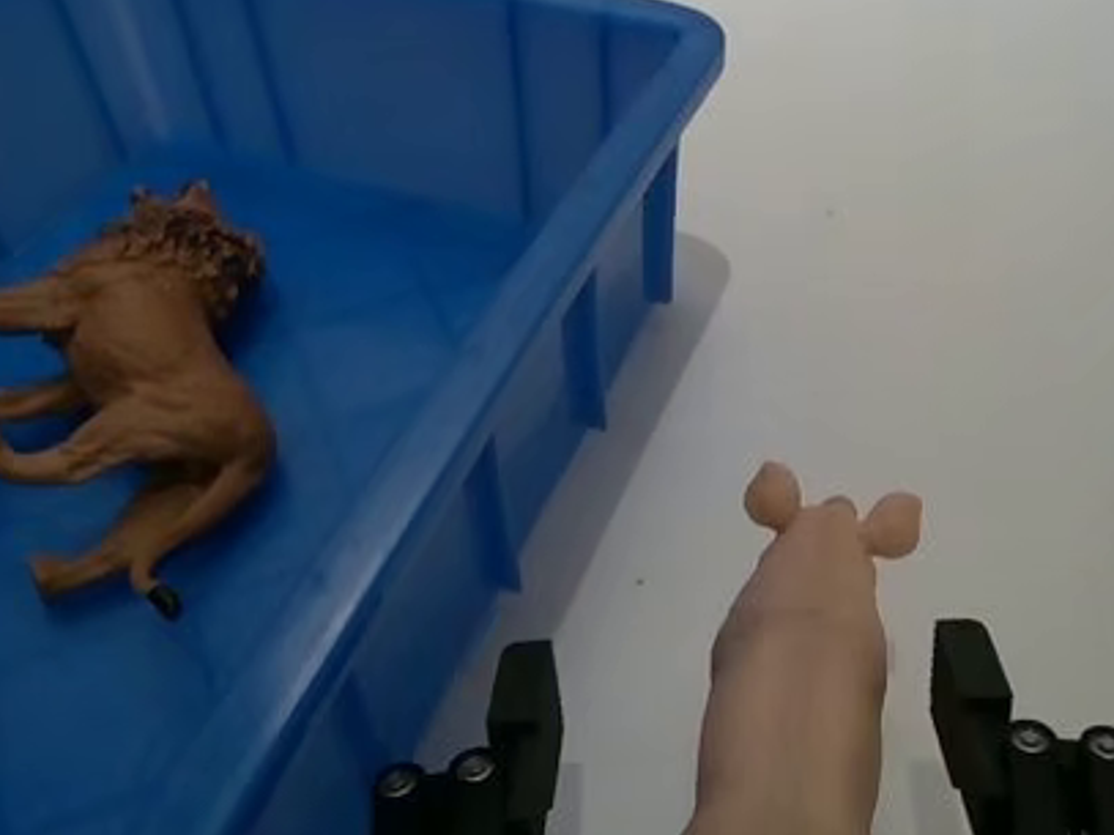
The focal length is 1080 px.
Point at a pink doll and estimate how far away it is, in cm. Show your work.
Pixel: (806, 617)
Endpoints: (711, 677), (879, 712)
Span in pixels = sqrt((879 - 711)^2 + (712 - 677)^2) = 172 px
True span ≈ 2.7 cm
Depth = focal length * true span / span in pixels = 1080 * 2.7 / 172 = 17.0 cm
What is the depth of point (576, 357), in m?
0.23
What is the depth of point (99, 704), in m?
0.20
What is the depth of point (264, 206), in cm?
29.6
